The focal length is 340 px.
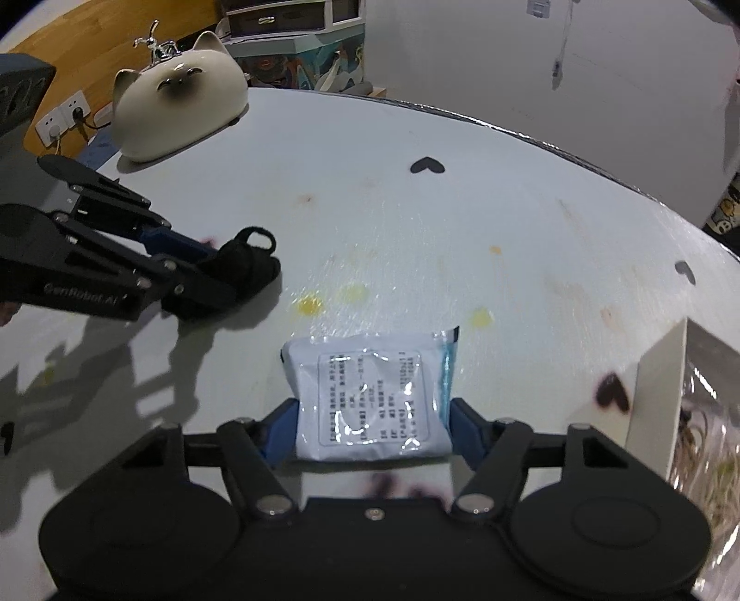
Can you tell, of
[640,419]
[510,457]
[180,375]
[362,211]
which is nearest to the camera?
[510,457]

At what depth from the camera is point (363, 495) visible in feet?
0.477

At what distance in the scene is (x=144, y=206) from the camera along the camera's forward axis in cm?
16.7

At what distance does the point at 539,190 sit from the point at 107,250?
0.303 m

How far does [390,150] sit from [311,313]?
180mm

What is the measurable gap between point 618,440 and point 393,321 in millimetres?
150

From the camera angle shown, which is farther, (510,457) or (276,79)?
(276,79)

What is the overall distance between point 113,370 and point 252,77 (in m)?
0.843

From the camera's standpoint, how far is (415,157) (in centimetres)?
27.7

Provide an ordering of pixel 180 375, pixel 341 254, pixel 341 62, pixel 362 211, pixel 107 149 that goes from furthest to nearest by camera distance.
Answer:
pixel 341 62
pixel 107 149
pixel 362 211
pixel 341 254
pixel 180 375

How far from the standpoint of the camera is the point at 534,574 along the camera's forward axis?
3.7 centimetres

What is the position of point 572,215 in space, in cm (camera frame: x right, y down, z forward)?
(16.1, -8.7, 24.1)

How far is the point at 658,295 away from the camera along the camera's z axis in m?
0.200

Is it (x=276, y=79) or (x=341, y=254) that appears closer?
(x=341, y=254)

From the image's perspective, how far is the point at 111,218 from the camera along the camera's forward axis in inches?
5.71

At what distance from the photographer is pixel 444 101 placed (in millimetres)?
842

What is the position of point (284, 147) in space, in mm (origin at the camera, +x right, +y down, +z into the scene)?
(-89, -168, 293)

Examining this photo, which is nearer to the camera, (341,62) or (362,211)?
(362,211)

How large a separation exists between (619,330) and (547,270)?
65mm

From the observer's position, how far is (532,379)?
0.566 ft

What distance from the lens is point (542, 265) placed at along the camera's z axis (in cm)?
21.4

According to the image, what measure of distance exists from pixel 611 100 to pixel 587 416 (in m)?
0.883

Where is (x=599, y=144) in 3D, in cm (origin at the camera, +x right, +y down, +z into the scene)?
(60.2, -47.8, 69.6)
